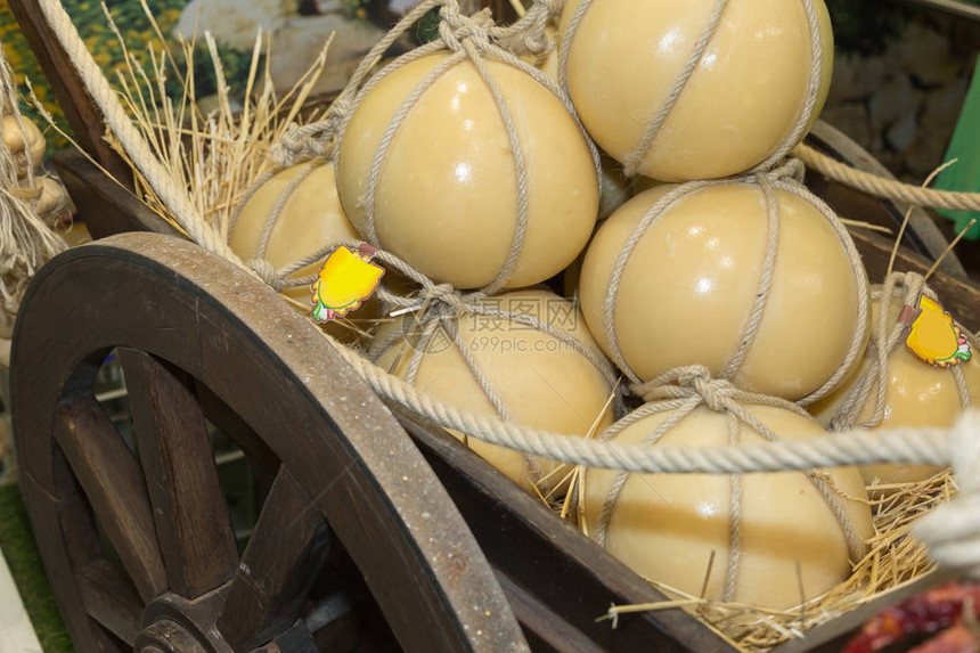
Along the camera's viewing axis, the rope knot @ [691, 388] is 1118 mm out.
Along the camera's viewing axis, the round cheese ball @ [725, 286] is 1101 mm out.
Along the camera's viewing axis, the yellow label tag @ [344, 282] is 1146 mm out.
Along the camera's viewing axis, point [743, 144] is 1121 mm out.
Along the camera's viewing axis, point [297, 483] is 972 mm out.
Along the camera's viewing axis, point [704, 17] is 1082 mm out.
